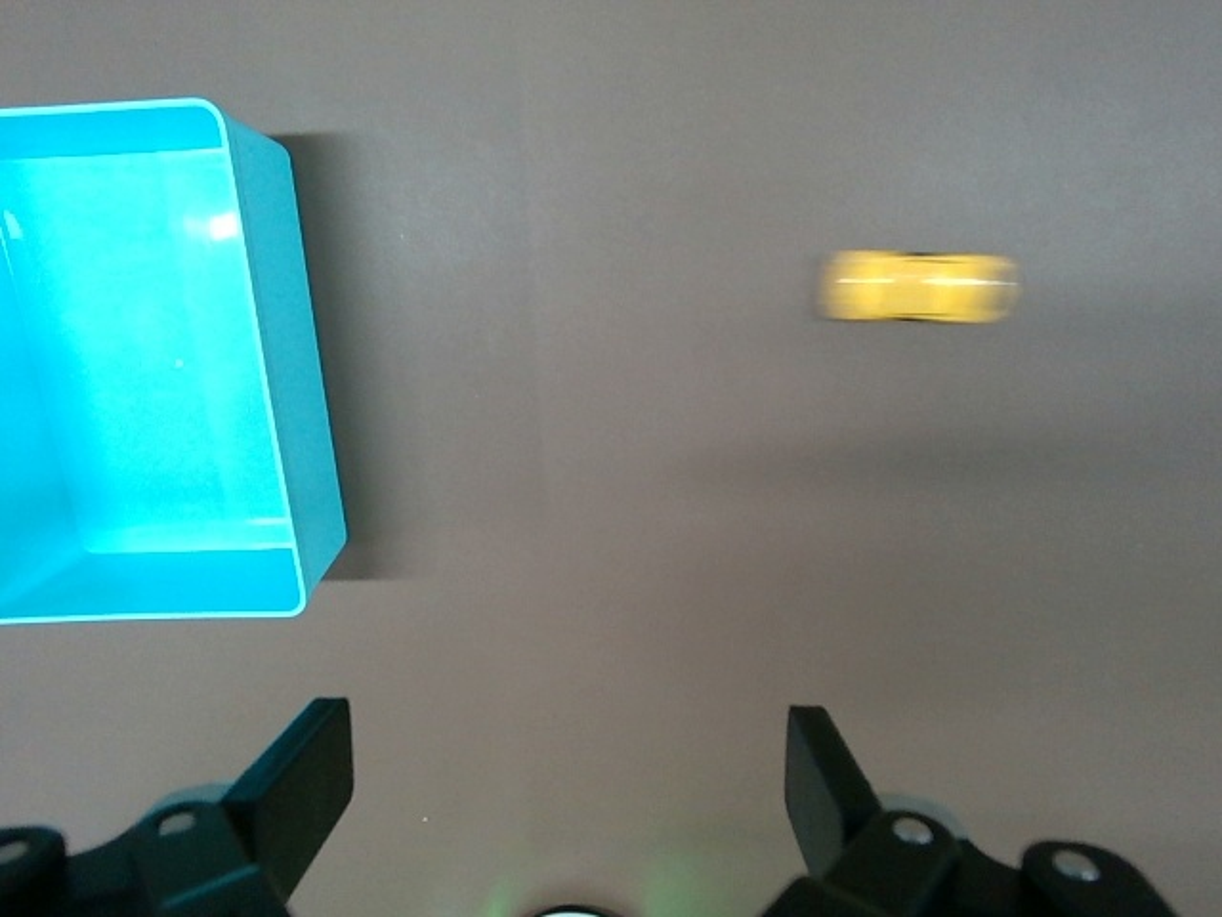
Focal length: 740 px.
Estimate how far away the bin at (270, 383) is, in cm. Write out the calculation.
True size ≈ 32.9 cm
Edges: (158, 101), (174, 618)
Apparent size = √((174 - 158)² + (618 - 101)²) = 517 px
Depth = focal length × true size / apparent size = 740 × 32.9 / 517 = 47.1 cm
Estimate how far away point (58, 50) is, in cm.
49.6
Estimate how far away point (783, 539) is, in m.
0.577
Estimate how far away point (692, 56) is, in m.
0.484
